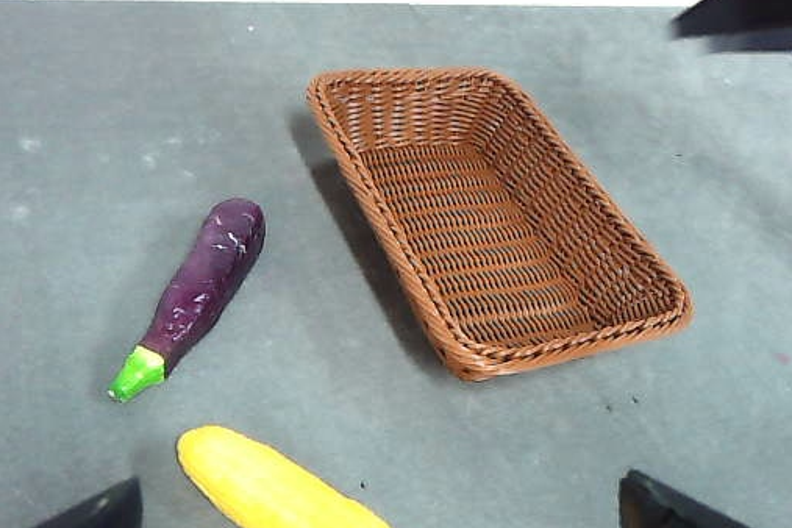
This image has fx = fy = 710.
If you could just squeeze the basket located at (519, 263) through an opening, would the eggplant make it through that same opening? yes
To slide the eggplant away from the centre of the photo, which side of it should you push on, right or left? right
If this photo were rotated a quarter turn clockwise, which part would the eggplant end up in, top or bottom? top
